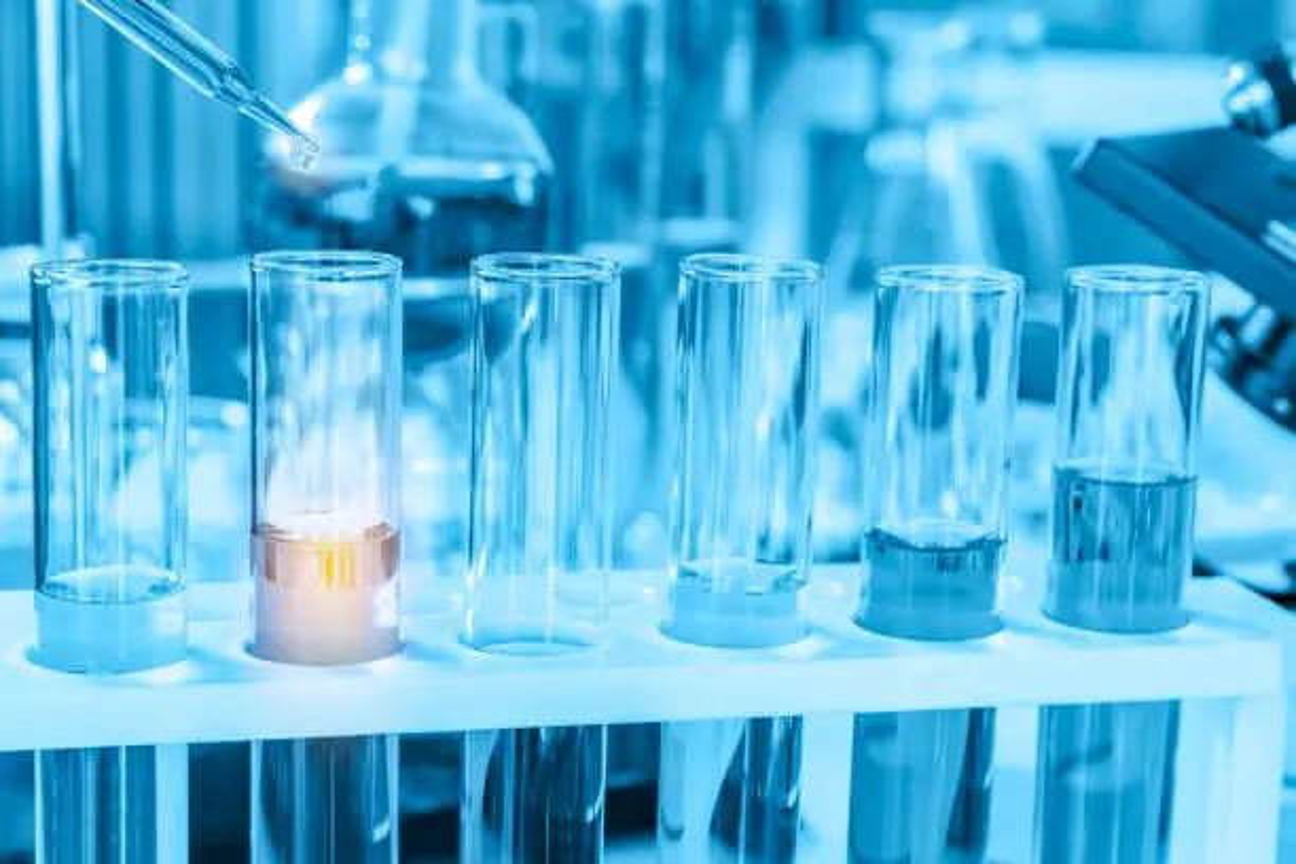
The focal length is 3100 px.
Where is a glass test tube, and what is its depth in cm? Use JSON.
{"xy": [327, 456], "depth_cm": 34.1}
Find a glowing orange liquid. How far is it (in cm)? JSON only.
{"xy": [325, 596], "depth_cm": 33.5}
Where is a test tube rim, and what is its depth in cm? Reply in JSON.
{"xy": [113, 276], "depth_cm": 33.3}
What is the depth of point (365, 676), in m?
0.333
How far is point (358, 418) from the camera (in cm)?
34.1
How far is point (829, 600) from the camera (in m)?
0.366
